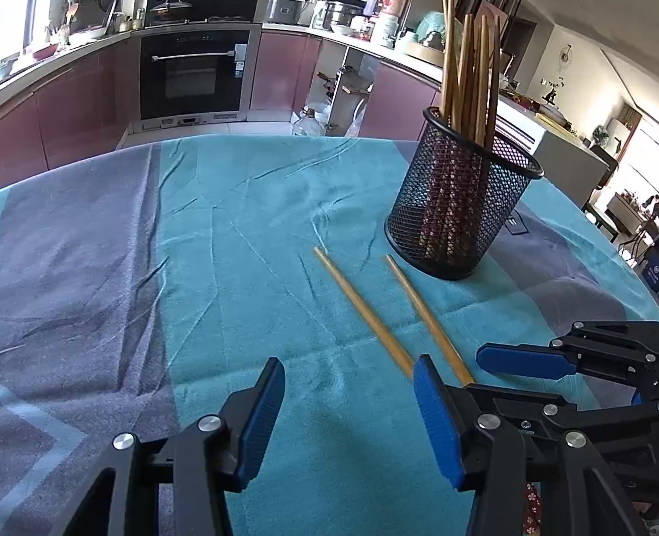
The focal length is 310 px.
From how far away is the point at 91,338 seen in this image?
11.4 centimetres

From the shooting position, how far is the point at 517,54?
266.0cm

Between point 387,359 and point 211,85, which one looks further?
point 211,85

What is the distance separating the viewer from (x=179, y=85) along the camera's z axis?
1659 millimetres

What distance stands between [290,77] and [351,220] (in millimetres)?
2198

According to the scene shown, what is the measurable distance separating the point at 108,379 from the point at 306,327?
0.10 metres

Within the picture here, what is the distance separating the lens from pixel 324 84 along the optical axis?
66.52 inches

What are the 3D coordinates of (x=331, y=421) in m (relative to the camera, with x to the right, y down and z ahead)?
(0.000, 0.064, 0.118)

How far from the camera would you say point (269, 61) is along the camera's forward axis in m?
1.77

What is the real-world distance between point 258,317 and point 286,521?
0.10 m

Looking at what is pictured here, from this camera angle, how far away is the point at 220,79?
68.92 inches

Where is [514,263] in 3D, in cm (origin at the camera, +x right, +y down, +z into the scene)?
(16.1, -0.6, 23.4)

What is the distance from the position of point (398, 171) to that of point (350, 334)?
20.0 cm

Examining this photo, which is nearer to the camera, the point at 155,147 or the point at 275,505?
the point at 275,505

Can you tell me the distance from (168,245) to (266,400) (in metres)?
0.12

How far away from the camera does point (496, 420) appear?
6.8 cm

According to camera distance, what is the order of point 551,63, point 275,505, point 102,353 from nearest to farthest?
point 275,505
point 102,353
point 551,63

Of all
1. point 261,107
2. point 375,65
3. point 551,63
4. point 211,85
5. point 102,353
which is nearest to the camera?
point 102,353

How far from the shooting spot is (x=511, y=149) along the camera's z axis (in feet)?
0.60

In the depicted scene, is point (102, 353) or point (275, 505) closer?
point (275, 505)

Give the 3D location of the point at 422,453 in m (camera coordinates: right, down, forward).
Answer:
(0.040, 0.081, 0.114)

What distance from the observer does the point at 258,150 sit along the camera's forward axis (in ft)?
0.84

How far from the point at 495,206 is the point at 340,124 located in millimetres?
1673
